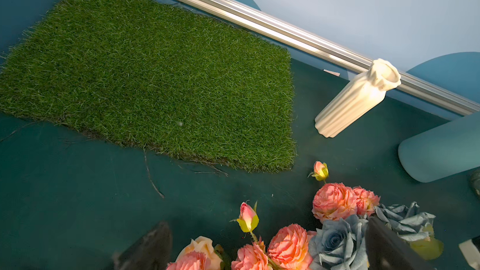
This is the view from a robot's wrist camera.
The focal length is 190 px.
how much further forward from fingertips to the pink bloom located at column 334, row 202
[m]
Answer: 0.15 meters
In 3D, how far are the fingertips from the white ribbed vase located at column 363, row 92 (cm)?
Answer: 27 centimeters
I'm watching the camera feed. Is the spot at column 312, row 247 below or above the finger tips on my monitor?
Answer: below
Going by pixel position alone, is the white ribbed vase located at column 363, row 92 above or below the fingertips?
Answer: above
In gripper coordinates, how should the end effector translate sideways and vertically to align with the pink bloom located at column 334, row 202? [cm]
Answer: right by 10 centimeters; down by 17 centimeters
